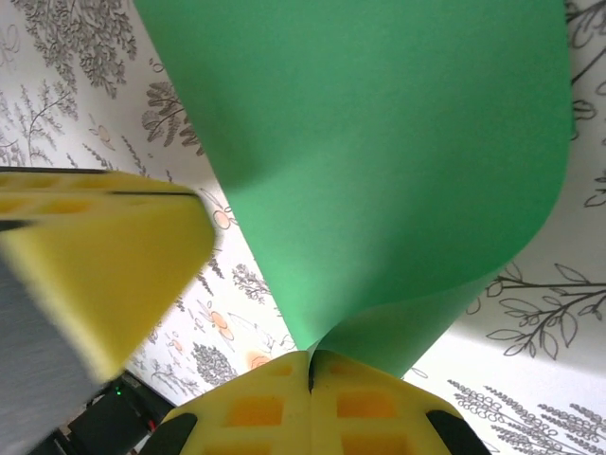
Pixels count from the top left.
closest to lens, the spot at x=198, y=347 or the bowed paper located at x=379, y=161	The bowed paper located at x=379, y=161
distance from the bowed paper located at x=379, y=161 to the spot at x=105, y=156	5.7 in
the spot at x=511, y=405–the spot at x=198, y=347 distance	6.8 in
